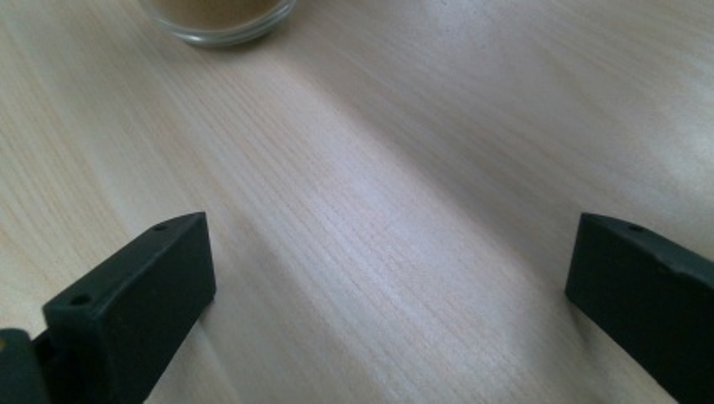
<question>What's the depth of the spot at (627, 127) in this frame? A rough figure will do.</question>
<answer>~6 inches</answer>
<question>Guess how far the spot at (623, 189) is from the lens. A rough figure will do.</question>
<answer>~6 inches</answer>
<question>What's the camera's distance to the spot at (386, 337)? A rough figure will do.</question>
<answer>~5 inches</answer>
